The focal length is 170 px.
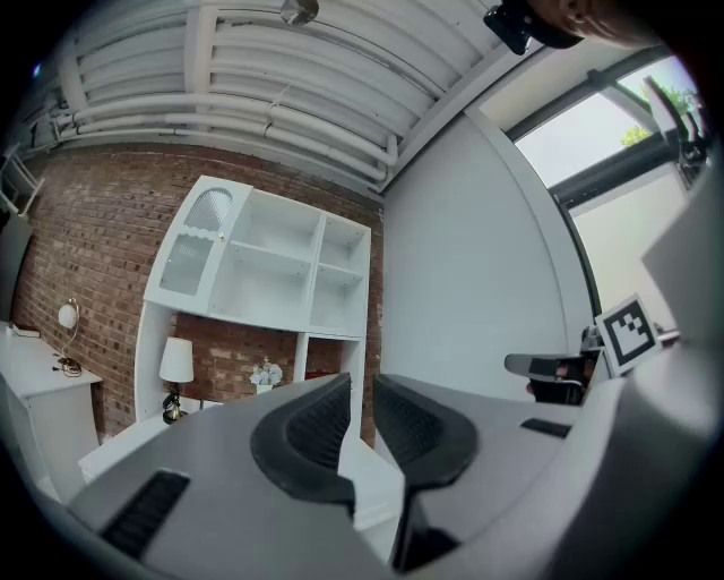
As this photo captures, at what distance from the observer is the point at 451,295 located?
0.817 metres

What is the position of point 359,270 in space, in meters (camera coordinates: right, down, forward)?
(-0.012, -0.106, 0.992)

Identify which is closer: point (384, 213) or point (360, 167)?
point (360, 167)

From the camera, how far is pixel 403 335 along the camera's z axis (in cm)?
104.7

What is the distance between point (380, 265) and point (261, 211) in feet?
3.113

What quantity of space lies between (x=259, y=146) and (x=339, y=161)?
66.2 cm

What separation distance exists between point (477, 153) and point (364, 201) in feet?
3.364

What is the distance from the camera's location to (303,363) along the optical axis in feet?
2.179

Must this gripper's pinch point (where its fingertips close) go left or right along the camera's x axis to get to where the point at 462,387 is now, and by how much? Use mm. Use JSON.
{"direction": "right", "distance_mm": 451}

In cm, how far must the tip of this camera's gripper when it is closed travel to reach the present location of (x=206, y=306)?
72.3

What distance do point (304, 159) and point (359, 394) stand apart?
166.7 centimetres

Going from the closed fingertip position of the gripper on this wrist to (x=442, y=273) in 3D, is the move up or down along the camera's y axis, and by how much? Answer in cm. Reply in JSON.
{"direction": "up", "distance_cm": 13.5}

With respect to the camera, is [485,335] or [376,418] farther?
[485,335]

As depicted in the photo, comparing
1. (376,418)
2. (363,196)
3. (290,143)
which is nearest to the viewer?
(376,418)

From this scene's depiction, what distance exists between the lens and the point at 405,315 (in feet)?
3.528

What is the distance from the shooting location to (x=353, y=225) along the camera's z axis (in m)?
0.981

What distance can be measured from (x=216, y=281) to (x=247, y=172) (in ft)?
3.398

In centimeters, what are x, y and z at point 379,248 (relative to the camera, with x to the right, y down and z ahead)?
(15.8, -34.2, 144.4)

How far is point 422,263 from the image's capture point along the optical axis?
1044 millimetres

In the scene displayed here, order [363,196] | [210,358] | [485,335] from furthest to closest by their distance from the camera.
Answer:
[363,196], [210,358], [485,335]

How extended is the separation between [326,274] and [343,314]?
0.285 meters

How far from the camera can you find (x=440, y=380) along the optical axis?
75.1 centimetres

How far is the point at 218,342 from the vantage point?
74.1 centimetres

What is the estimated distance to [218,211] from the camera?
2.016 ft

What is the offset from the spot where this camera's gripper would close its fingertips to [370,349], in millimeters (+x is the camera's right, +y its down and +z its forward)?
(58, 378, 1052)

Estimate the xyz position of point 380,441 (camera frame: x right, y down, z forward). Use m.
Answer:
(0.134, 1.054, 0.940)

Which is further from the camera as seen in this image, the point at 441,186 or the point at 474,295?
the point at 441,186
